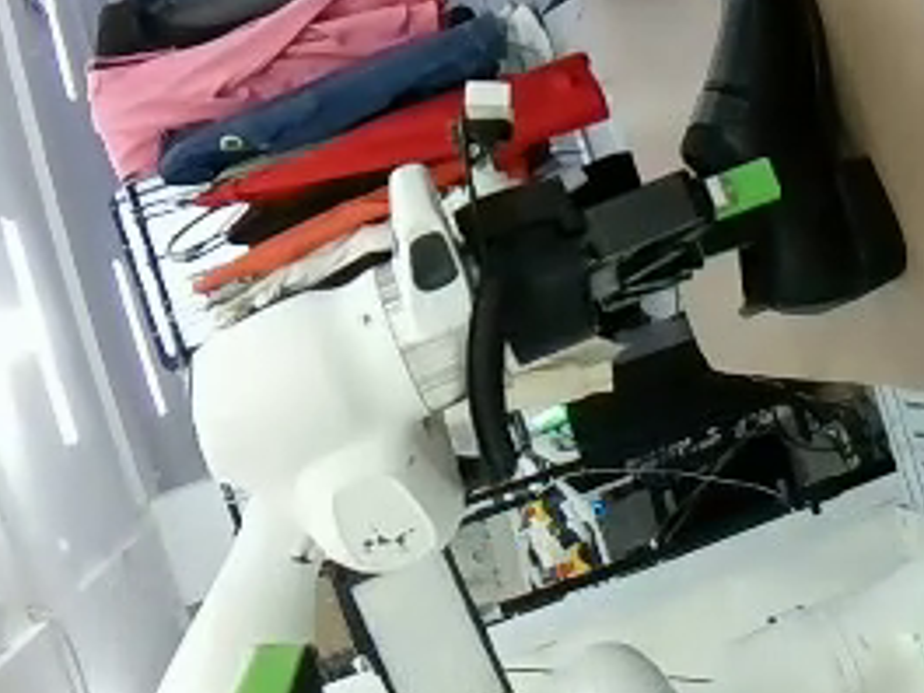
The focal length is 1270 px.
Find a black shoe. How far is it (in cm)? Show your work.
Location: (824, 250)
Opposite edges: (688, 130), (832, 75)
Span in the image = sqrt((832 - 688)^2 + (130 - 75)^2) = 154 px
Physical span ≈ 9.4 cm
Distance = focal length * physical span / span in the image = 1270 * 9.4 / 154 = 77.5 cm
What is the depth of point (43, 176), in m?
6.046
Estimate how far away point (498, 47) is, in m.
2.177
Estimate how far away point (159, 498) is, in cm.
673.0
